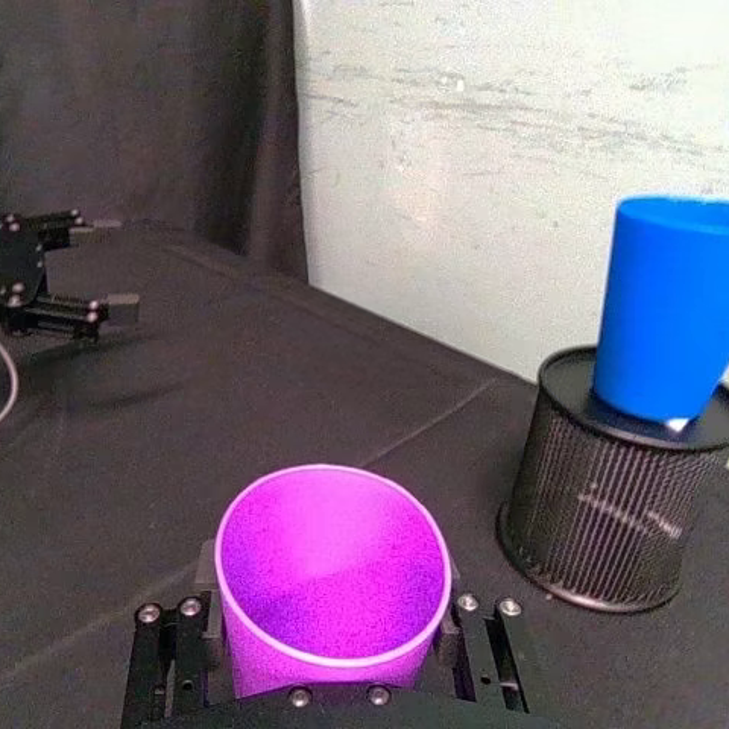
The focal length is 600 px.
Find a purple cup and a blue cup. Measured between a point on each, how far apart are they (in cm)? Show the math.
Purple cup: pixel (333, 561), depth ≈ 16.4 cm
Blue cup: pixel (687, 269), depth ≈ 21.2 cm
Offset in the image plane ≈ 15.8 cm
Depth offset = 21.2 - 16.4 = 4.8 cm
Total distance = √(offset in the image plane² + depth offset²) = √(15.8² + 4.8²) = 16.5 cm
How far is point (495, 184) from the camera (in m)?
0.73
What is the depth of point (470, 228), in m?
0.79
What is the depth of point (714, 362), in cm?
22.8
